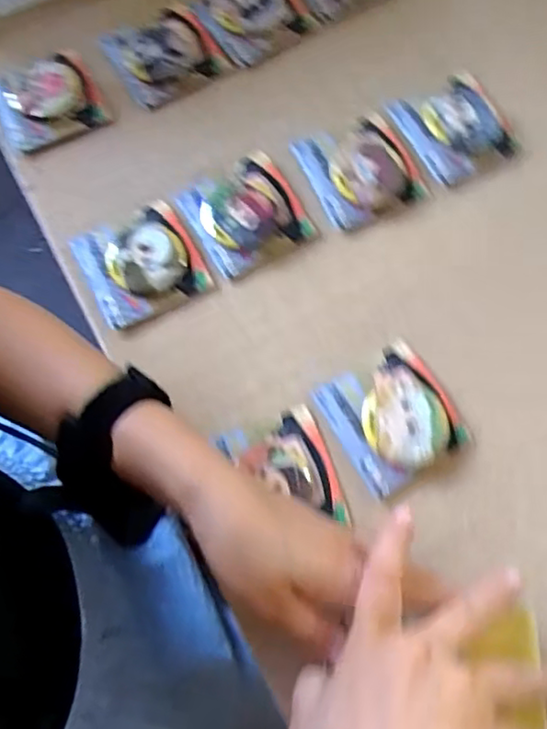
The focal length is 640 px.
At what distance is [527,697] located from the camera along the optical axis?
29.4 centimetres

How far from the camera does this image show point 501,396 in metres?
0.454

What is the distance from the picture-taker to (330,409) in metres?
0.442

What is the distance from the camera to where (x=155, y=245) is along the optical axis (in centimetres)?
47.6

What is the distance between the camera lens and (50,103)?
0.516 metres

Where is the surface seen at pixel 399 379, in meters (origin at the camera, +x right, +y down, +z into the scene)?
(0.089, 0.010, 0.451)

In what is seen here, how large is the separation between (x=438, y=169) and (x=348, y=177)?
76 millimetres

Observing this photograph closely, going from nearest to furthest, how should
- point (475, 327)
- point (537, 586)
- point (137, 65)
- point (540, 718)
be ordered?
point (540, 718)
point (537, 586)
point (475, 327)
point (137, 65)

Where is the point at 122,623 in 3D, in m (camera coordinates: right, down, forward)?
(-0.122, 0.210, 0.519)

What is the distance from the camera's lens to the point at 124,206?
0.505 m

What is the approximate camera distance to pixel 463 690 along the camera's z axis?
270mm

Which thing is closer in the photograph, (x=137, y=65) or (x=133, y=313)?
(x=133, y=313)

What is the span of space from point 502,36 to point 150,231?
345 millimetres

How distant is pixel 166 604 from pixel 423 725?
349mm

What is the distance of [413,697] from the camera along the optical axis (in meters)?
0.259

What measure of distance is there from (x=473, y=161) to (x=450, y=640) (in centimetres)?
36.6

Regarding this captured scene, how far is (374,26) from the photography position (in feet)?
1.812

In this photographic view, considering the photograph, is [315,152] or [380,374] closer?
[380,374]

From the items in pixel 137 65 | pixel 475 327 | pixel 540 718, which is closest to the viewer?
pixel 540 718

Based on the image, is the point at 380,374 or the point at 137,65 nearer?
the point at 380,374

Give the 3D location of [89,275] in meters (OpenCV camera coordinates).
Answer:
(-0.140, -0.068, 0.483)

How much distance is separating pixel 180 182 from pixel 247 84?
11.0 cm

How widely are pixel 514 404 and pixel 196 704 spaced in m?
0.349
